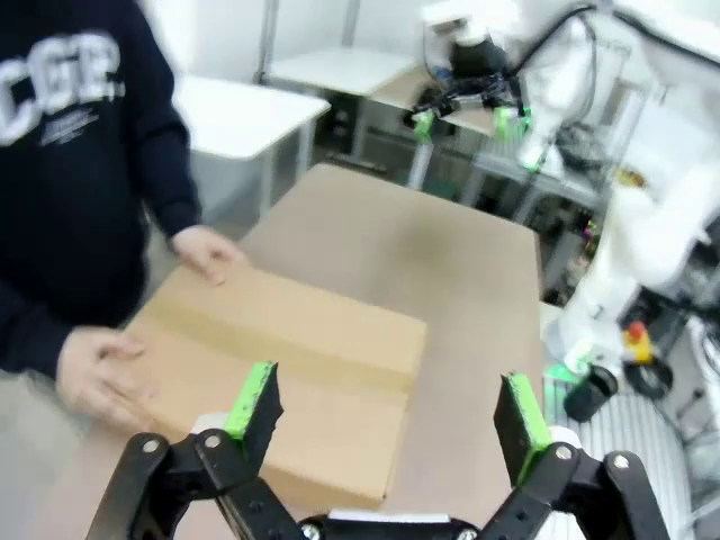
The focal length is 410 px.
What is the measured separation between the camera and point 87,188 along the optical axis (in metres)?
0.45

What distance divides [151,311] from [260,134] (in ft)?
2.70

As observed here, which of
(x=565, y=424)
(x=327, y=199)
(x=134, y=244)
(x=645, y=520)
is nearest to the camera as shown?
(x=645, y=520)

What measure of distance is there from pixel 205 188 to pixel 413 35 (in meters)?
1.77

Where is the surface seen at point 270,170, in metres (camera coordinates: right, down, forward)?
(-0.314, -0.369, 1.365)

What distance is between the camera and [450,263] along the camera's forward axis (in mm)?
811

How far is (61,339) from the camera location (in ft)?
1.26

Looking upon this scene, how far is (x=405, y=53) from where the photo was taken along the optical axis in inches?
102.83

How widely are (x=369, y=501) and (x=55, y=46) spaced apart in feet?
2.04

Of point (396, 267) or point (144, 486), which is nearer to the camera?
point (144, 486)

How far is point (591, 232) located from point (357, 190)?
4.897 feet

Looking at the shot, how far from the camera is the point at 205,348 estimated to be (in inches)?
17.74

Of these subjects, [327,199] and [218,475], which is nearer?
[218,475]

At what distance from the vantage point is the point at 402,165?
2.89 meters

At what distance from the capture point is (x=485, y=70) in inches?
18.35

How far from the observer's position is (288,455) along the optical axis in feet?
1.23

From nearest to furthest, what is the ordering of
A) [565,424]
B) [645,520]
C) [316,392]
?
1. [645,520]
2. [316,392]
3. [565,424]

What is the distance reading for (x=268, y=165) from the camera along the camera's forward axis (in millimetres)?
1348

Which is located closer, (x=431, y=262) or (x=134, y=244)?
(x=134, y=244)

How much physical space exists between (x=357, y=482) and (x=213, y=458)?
1.030 feet

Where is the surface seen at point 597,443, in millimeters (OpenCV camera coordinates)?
(483, 341, 683)

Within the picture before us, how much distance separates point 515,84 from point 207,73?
1767 millimetres

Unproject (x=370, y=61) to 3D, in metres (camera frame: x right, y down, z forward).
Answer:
(0.058, -1.258, 2.161)
